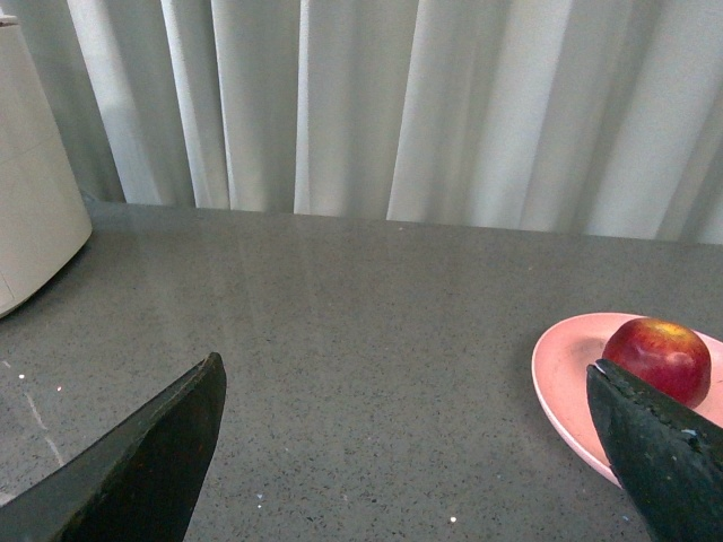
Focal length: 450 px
[request] At what distance from the camera does the point at (504, 228) appear in mm? A rough figure will do.
[reply] Depth: 715 millimetres.
[request] At what distance from the camera does the point at (458, 430) appear in mm? A rough figure will do.
[reply] Depth: 379 millimetres.
[request] At what distance from the camera does the point at (168, 508) appear in mm? A rough figure will do.
[reply] Depth: 79 millimetres.
[request] At what distance from the camera does the point at (460, 359) appear in mm? A rough figure will do.
[reply] Depth: 454 millimetres.
[request] At what distance from the camera does the point at (706, 436) appear in mm? A rough figure will do.
[reply] Depth: 72 millimetres.
[request] At what distance from the camera does the point at (44, 197) appear in mm? A rough figure will do.
[reply] Depth: 538 millimetres.
